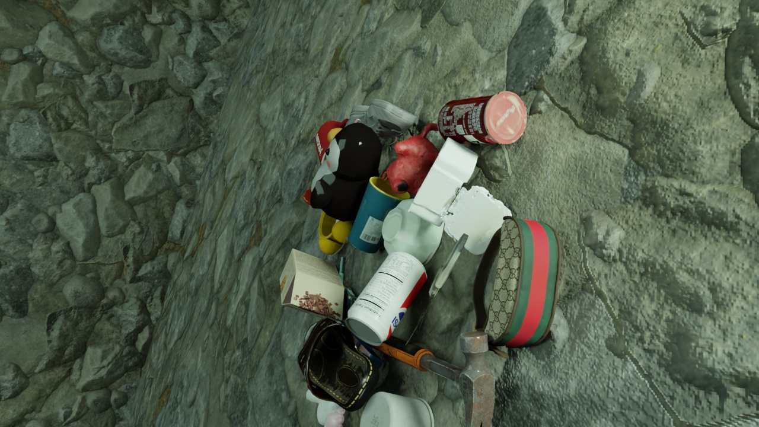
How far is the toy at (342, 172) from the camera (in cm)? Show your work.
Edges: (369, 127), (326, 214)
Real span parallel to the image plane ≈ 17.7 cm
Span in the image = sqrt((369 - 326)^2 + (214 - 127)^2) = 97 px
Focal length ≈ 540 px
Distance from the camera = focal length * real span / span in the image = 540 * 17.7 / 97 = 98.5 cm
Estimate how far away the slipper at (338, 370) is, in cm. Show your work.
Edges: (308, 331), (366, 402)
Real span parallel to the image plane ≈ 14.2 cm
Span in the image = sqrt((366 - 308)^2 + (402 - 331)^2) = 92 px
Distance from the camera = focal length * real span / span in the image = 540 * 14.2 / 92 = 83.3 cm
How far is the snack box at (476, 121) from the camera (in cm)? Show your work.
Edges: (437, 118), (527, 118)
Real span parallel to the image plane ≈ 13.0 cm
Span in the image = 527 - 437 = 90 px
Distance from the camera = focal length * real span / span in the image = 540 * 13.0 / 90 = 78.0 cm
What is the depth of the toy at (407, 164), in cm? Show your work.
Edges: (432, 122), (394, 191)
Real span parallel to the image plane ≈ 13.4 cm
Span in the image = sqrt((432 - 394)^2 + (191 - 122)^2) = 79 px
Distance from the camera = focal length * real span / span in the image = 540 * 13.4 / 79 = 91.6 cm
